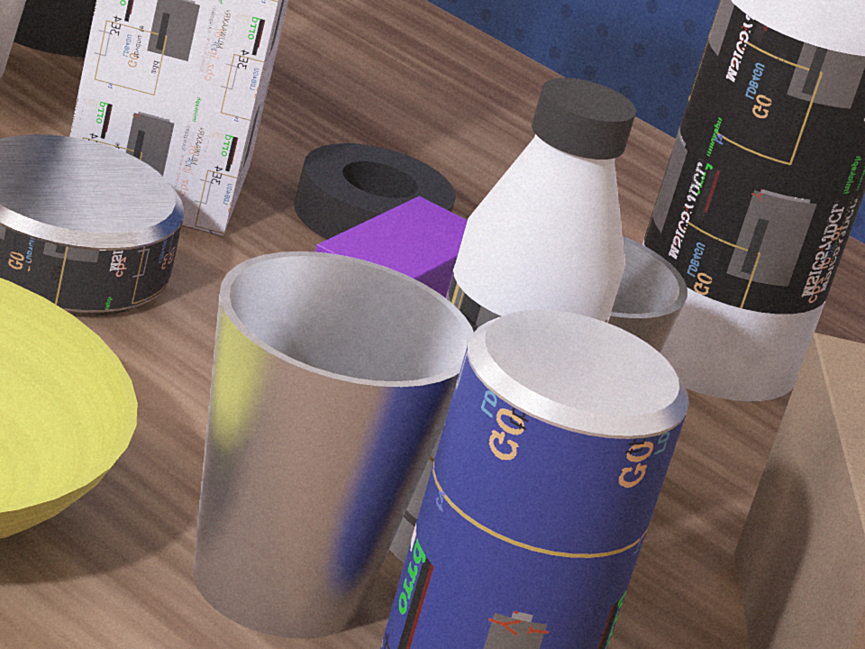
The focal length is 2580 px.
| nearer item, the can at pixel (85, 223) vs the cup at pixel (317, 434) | cup |
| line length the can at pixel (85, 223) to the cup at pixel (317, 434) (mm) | 211 |
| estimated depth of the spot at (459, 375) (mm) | 748 |
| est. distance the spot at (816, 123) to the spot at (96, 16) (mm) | 277 |
